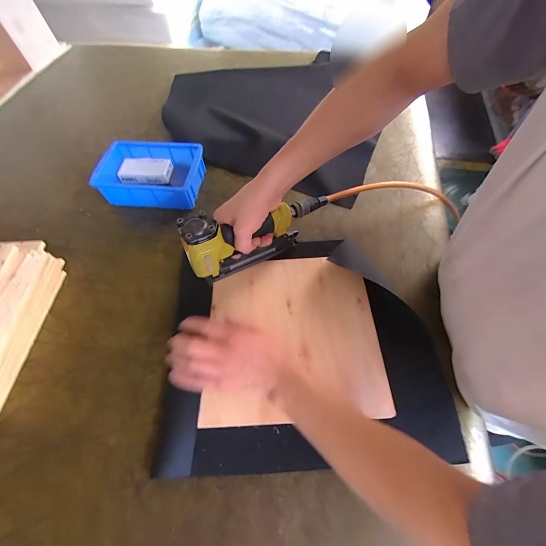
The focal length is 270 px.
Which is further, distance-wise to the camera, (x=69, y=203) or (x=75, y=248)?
(x=69, y=203)

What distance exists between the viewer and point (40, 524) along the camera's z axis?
13.21 inches

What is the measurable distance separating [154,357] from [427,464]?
0.375 metres

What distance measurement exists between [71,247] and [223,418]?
1.400ft

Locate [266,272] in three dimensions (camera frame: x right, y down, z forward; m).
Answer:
(-0.012, 0.000, 0.496)

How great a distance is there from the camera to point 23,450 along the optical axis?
1.215ft

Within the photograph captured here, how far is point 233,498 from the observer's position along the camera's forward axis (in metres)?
0.345

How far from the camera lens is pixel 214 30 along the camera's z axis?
186.3 centimetres

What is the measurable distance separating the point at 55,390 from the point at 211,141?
1.849ft

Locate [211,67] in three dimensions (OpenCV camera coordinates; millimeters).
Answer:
(-197, -652, 873)

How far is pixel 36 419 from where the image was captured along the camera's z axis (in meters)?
0.388

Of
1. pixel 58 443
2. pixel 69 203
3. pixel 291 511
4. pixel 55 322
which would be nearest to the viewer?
pixel 291 511

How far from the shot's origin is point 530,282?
23.5 centimetres

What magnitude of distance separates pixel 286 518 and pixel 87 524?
0.798 feet

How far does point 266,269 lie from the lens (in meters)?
0.498

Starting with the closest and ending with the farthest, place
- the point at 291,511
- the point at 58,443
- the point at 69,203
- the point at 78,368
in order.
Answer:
1. the point at 291,511
2. the point at 58,443
3. the point at 78,368
4. the point at 69,203

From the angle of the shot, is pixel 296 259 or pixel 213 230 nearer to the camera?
pixel 213 230

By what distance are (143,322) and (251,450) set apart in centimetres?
25.9

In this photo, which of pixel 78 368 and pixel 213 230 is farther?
pixel 78 368

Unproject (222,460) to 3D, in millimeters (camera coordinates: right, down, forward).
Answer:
(-66, 248, 363)

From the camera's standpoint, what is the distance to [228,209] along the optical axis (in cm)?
40.1

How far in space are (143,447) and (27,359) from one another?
237 millimetres

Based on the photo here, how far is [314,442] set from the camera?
0.304 metres
